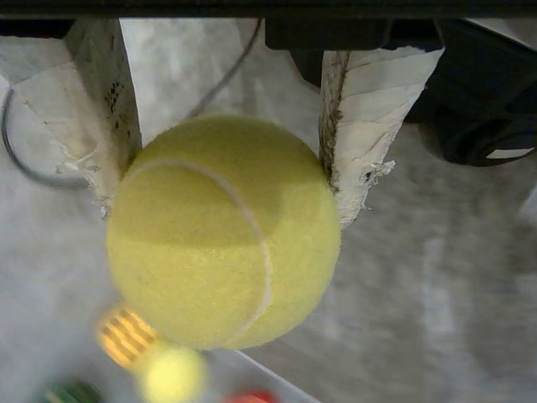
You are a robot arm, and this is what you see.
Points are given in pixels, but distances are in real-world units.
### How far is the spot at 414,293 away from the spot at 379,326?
5.9 cm or so.

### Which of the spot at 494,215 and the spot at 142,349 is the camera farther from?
Probably the spot at 494,215.

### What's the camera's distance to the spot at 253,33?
54.0 cm from the camera.

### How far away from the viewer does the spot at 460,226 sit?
45.8 cm.

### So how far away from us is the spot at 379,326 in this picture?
About 41.2 cm.

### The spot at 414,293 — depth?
Roughly 42.7 cm.

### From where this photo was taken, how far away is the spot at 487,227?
The depth is 46.1 cm.

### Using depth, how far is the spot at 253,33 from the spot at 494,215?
Just about 42.4 cm.

